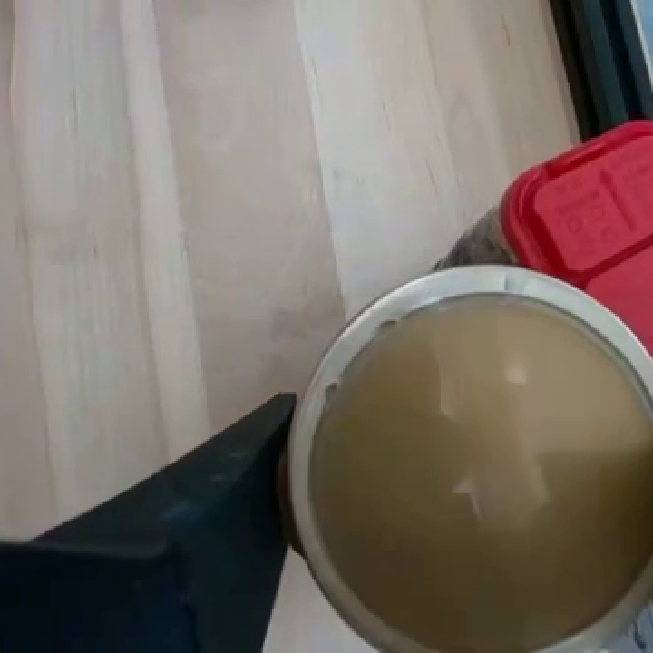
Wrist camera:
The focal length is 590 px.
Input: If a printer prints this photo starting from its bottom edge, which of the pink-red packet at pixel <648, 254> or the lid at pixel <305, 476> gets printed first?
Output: The lid.
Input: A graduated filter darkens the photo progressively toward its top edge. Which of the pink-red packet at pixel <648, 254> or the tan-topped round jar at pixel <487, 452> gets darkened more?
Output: The pink-red packet.
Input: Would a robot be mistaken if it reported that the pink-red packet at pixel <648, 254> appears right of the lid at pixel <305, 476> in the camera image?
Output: No.
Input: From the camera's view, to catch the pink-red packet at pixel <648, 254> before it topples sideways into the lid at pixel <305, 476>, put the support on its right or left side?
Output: Left.
